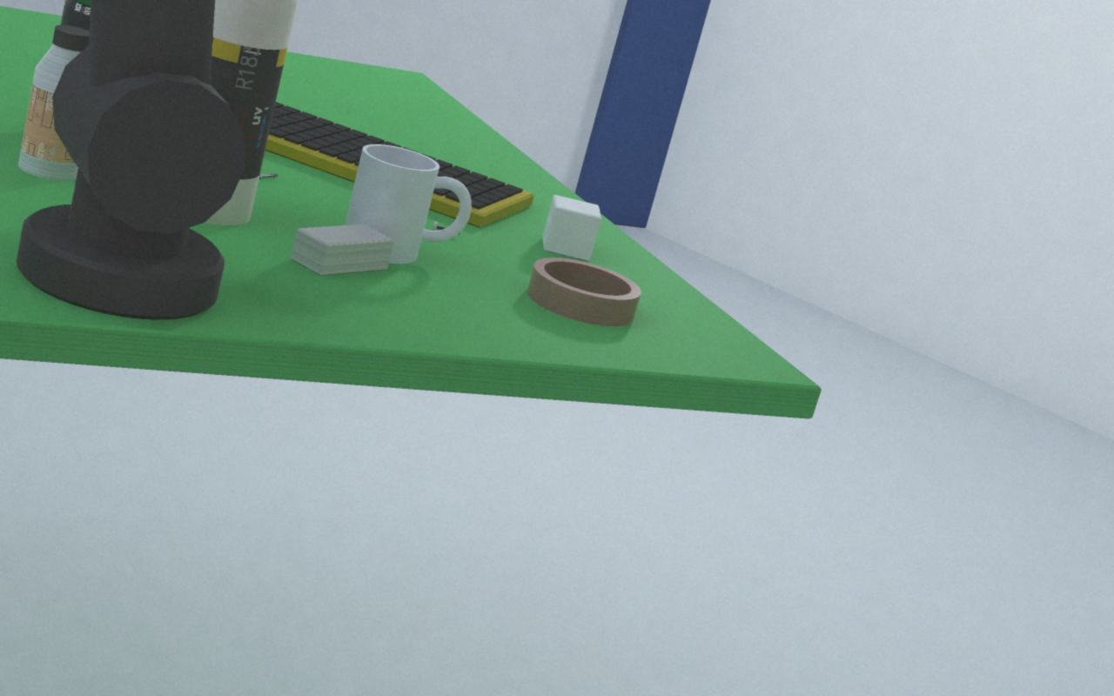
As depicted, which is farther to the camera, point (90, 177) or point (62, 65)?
point (62, 65)

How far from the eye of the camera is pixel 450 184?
5.429 feet

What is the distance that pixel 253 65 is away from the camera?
61.99 inches

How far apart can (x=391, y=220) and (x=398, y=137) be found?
0.441m

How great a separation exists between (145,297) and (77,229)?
7.4 centimetres

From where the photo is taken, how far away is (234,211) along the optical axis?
63.80 inches

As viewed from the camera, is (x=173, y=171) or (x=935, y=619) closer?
(x=173, y=171)

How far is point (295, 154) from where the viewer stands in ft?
6.087

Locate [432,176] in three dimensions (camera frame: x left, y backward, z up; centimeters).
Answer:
(10.3, -163.1, 14.2)

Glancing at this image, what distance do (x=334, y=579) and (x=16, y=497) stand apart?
1.505 feet

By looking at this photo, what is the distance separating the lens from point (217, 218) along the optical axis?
1.614 m

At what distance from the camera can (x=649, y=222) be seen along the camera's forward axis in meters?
5.040

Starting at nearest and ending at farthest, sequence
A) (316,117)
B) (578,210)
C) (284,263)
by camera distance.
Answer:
(284,263), (578,210), (316,117)

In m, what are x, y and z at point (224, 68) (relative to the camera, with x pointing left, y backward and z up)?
(0.264, -1.571, 0.222)

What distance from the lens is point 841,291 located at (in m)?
4.738

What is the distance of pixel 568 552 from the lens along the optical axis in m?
3.072

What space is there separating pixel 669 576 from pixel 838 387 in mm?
1240
